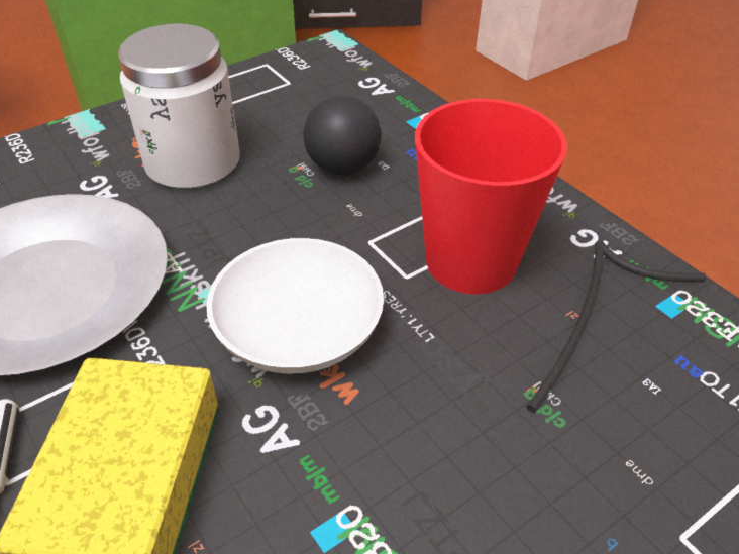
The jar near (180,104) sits 486 mm from the camera.
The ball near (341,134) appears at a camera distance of 514 mm.
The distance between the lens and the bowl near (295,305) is 453 mm.
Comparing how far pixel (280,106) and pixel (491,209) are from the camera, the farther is pixel (280,106).
